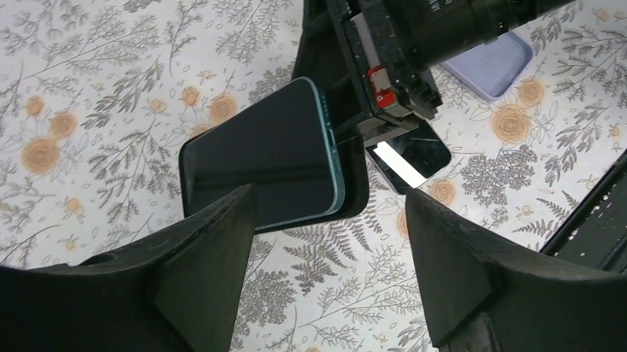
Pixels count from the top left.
Q1. how far sideways is the lilac case at (487, 66) from the tool tip
Use millimetres. Tell me briefly.
A1. Best guess: 170 millimetres right.

Q2. How far ahead, along the approach direction, is the phone at (270, 149) from the gripper fingers (millimetres)? Tell me briefly.
A2. 46 millimetres.

Q3. Where's the phone at (270, 149) relative to the claw, left or right? Tell me briefly.
A3. Going by the photo, left.

Q4. How far is it, along the gripper's heading, from the fingertips to the lilac case at (487, 66) (millimetres)? Answer in a sentence.
A4. It's 242 millimetres.

